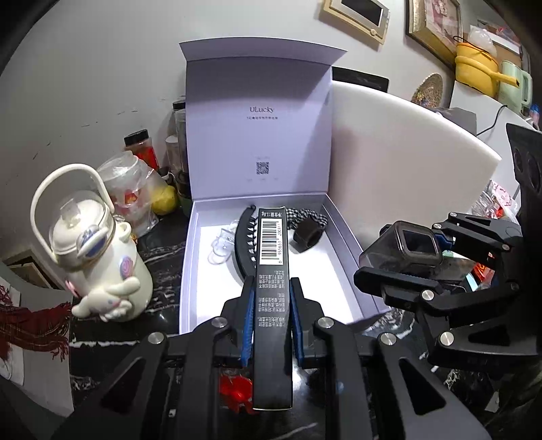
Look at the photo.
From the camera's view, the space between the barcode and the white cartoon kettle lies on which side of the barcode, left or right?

left

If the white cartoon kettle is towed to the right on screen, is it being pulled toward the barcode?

yes

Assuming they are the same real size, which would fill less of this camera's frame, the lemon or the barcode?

the lemon

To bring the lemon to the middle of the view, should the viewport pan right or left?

left

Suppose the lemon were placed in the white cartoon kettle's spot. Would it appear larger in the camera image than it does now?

yes

